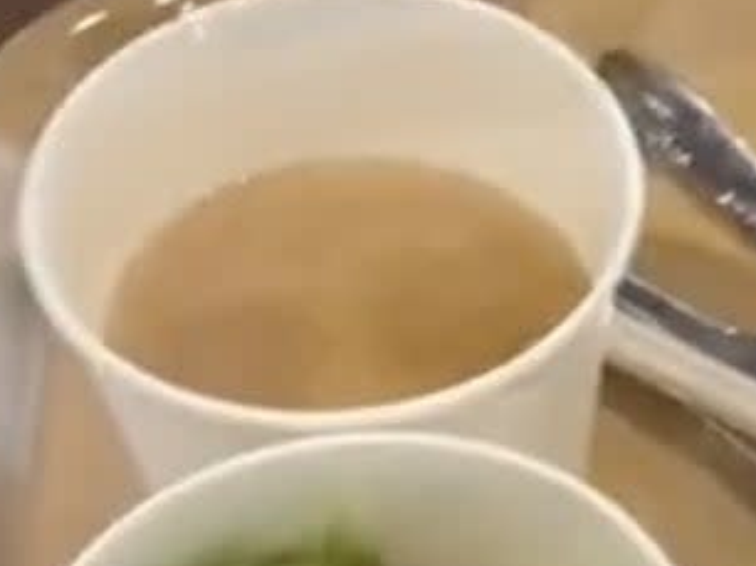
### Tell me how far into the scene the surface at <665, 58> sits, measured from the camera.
101.2 centimeters

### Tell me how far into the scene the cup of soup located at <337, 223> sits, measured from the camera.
93.2 centimeters

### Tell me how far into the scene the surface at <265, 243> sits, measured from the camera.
92.8 centimeters

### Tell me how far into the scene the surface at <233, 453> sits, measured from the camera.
86.7 centimeters

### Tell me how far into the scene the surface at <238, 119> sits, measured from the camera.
92.7 centimeters

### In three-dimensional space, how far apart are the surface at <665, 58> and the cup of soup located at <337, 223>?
10.7 centimeters

